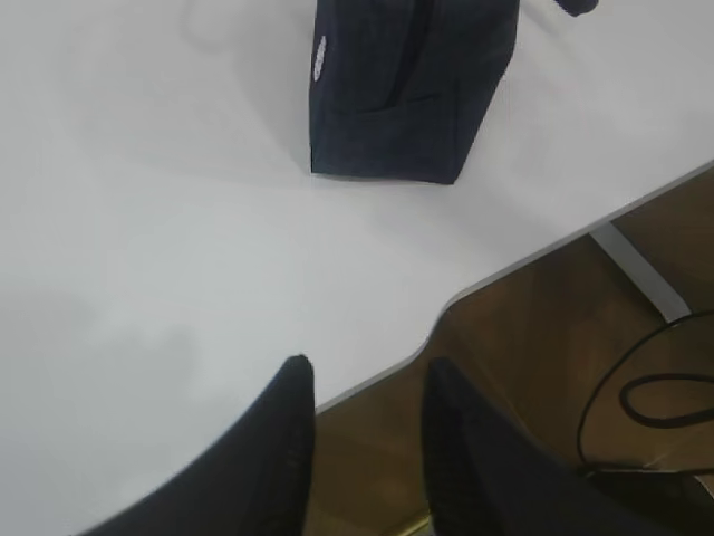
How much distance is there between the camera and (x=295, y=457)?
0.303 feet

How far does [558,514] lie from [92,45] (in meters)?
0.586

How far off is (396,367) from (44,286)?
0.843ft

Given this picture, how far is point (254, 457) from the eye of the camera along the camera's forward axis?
7.8cm

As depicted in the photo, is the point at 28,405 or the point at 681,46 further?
the point at 681,46

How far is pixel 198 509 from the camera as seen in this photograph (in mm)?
65

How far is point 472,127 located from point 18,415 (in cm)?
35.0

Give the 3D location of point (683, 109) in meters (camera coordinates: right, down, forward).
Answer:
(0.278, -0.120, 0.473)

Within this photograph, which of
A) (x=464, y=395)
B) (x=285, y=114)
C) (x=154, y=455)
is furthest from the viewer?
(x=285, y=114)

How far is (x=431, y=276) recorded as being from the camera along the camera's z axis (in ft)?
1.294

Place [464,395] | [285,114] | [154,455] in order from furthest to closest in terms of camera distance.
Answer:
[285,114] > [154,455] > [464,395]

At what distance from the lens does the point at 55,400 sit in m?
0.353

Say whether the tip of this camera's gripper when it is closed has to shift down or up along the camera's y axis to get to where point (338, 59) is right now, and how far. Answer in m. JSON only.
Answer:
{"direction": "up", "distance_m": 0.151}

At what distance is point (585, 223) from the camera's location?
41.6cm

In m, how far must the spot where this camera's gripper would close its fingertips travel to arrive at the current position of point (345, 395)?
0.237

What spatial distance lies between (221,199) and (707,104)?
0.419 meters

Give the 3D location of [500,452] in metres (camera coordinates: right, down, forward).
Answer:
(0.021, 0.029, 0.080)

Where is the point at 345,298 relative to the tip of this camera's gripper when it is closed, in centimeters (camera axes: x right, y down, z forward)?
(-1.1, -0.1, 26.6)

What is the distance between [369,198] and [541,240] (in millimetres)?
133

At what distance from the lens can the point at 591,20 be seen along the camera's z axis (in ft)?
1.754

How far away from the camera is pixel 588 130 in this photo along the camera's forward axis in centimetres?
46.3

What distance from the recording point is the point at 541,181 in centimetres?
43.7

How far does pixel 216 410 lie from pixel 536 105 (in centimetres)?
35.8

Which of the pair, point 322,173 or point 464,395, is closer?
point 464,395

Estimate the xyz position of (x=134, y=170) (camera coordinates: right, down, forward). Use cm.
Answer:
(-18.1, -6.5, 44.9)

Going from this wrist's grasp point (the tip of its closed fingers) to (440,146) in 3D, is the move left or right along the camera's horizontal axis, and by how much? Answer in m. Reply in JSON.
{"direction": "right", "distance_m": 0.057}

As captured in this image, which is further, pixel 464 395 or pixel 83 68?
pixel 83 68
